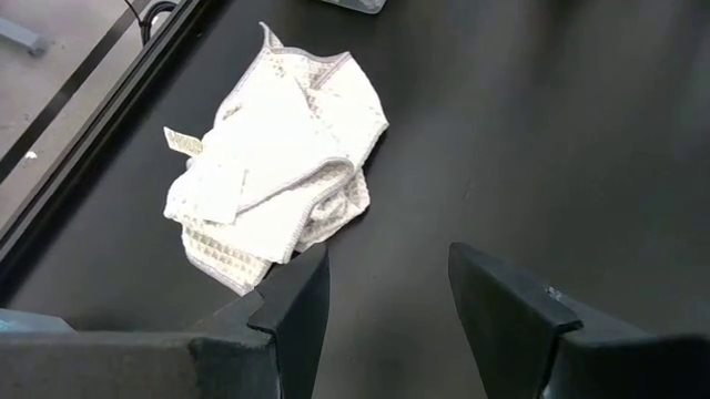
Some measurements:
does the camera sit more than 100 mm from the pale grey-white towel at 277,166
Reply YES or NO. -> YES
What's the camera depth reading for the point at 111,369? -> About 35 mm
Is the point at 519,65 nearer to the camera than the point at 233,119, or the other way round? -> The point at 233,119
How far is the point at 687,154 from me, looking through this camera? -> About 309 mm
